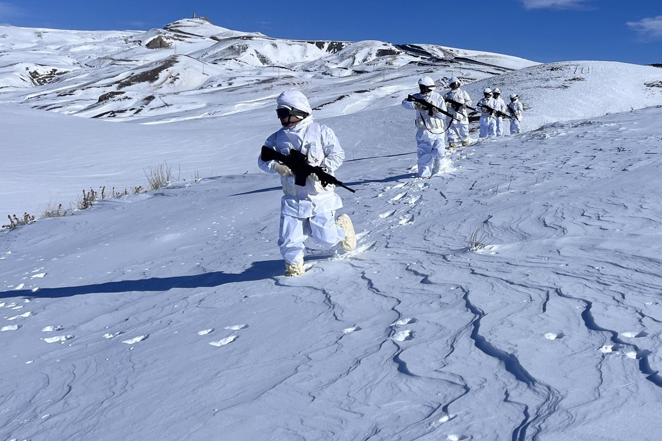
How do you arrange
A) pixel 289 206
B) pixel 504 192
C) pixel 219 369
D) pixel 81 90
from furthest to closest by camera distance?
pixel 81 90 > pixel 504 192 > pixel 289 206 > pixel 219 369

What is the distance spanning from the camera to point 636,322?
9.21ft

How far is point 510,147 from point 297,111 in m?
7.89

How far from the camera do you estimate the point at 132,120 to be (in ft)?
123

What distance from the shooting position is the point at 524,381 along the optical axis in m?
2.37

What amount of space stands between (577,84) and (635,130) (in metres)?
14.1

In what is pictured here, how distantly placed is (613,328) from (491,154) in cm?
862

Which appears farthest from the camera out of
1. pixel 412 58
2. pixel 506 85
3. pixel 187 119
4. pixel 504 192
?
pixel 412 58

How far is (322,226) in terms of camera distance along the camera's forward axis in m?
4.84

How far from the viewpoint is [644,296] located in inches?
125

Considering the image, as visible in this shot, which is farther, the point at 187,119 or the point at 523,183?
the point at 187,119

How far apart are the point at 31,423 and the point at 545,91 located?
22910 mm

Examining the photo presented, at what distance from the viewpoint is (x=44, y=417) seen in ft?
9.14

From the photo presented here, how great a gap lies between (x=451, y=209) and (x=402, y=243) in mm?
1678

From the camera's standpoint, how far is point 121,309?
4676mm

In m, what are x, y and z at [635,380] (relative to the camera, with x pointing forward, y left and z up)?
(2.24, -1.14, -0.60)

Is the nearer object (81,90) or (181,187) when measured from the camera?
(181,187)

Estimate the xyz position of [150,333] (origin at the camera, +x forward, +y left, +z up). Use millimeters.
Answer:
(3887, 1168, -729)

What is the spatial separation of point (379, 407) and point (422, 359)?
1.45 feet

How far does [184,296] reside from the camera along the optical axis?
4707mm

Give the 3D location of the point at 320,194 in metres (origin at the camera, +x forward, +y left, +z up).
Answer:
(4.84, 0.09, 0.21)

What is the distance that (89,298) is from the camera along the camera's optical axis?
16.9 feet

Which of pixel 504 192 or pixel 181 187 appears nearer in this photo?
pixel 504 192
